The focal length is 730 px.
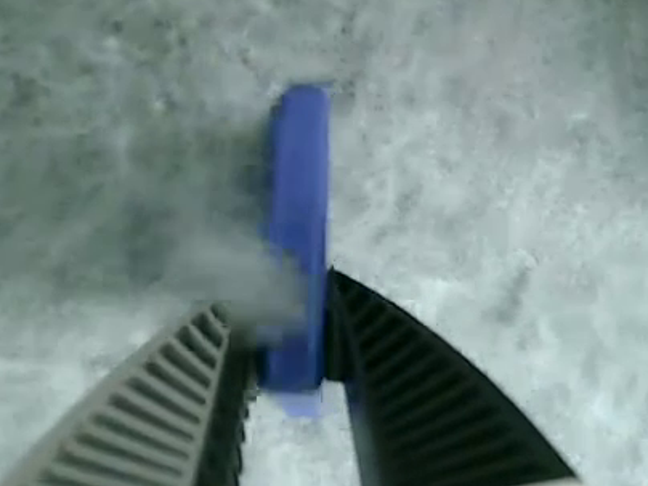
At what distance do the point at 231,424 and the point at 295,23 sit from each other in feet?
0.196

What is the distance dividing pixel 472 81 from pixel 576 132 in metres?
0.027

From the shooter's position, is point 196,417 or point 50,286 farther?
point 50,286

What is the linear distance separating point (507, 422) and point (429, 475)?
0.49 inches

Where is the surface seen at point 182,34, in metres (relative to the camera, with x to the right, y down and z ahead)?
(-0.021, -0.031, 0.106)

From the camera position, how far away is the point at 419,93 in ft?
0.404

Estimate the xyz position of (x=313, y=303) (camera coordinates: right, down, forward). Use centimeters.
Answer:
(-0.2, 1.0, 11.6)

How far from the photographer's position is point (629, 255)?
15.6 centimetres

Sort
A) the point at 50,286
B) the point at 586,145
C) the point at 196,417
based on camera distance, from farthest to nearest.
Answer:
the point at 586,145
the point at 50,286
the point at 196,417

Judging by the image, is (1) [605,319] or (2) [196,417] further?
(1) [605,319]

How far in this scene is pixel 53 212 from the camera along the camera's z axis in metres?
0.112

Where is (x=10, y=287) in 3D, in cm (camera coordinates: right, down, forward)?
(-4.8, 0.7, 11.5)

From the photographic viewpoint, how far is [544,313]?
6.11 inches

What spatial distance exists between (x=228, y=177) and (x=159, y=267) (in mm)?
19

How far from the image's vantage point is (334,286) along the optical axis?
0.121 m

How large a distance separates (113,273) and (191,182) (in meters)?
0.020

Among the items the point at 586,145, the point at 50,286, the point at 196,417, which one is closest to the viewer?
the point at 196,417

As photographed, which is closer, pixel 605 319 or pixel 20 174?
pixel 20 174

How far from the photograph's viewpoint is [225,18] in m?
0.107

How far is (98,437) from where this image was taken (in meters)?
0.089

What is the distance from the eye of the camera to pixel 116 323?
0.123 m

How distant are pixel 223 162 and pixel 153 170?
0.036ft

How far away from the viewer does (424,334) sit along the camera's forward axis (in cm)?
11.0
